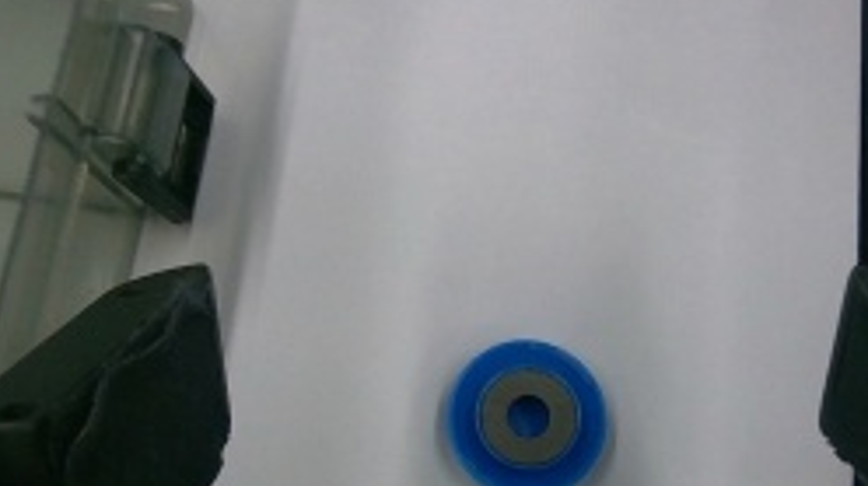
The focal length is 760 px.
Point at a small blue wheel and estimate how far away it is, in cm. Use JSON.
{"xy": [523, 421], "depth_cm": 14.0}
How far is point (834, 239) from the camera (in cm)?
15.4
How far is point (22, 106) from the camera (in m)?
0.113
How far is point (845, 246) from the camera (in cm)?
15.4
